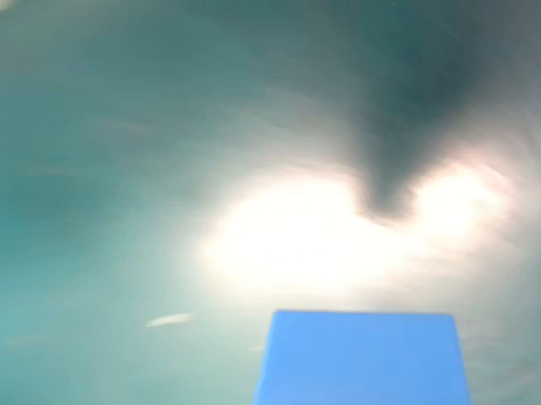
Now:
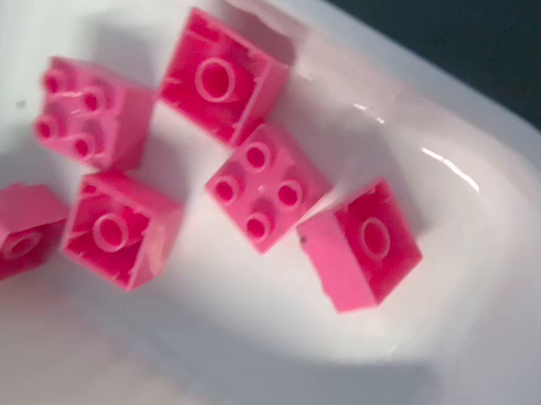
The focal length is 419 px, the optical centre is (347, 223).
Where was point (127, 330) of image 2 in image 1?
out of view
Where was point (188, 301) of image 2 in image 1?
out of view
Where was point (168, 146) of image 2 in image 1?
out of view
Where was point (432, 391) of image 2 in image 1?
out of view
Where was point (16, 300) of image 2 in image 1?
out of view
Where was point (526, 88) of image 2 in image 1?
out of view
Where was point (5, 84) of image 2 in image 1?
out of view
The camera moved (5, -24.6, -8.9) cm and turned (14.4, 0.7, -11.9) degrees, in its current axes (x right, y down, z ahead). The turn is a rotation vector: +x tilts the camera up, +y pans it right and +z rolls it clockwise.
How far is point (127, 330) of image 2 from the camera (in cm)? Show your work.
Match in image 1: out of view, so can't triangulate
Depth ≈ 18.1 cm
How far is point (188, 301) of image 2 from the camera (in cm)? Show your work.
Match in image 1: out of view, so can't triangulate
Depth ≈ 17.7 cm
